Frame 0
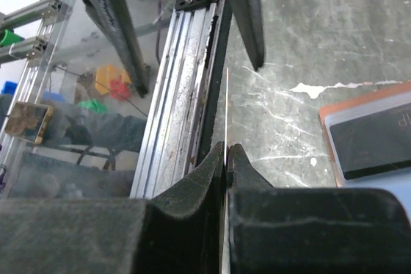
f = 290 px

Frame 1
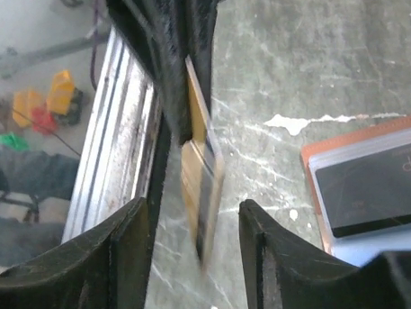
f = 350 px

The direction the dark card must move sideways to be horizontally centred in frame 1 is left.
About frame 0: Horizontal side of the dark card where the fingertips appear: left
